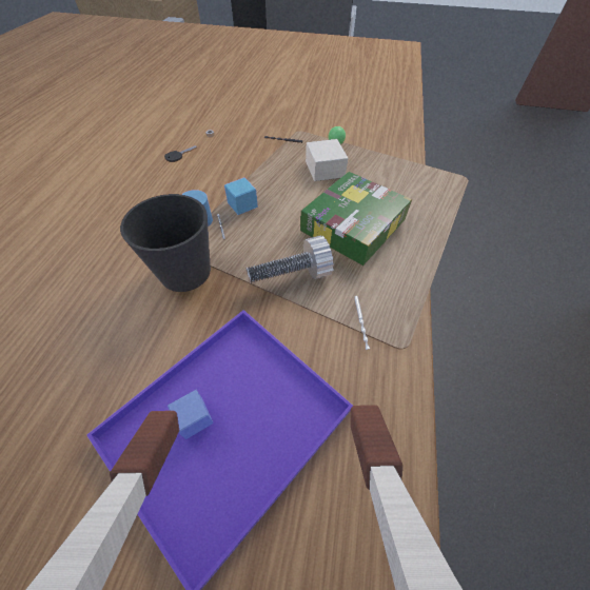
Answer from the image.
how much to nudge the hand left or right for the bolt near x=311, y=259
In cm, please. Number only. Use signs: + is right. 3.2
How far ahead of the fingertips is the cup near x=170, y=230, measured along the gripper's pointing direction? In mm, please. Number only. 307
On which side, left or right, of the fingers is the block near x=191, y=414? left
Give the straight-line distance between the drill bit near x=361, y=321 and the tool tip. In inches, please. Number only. 10.6
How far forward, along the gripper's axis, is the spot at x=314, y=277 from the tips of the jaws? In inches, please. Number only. 11.4
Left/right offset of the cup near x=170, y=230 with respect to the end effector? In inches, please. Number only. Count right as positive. -5.3
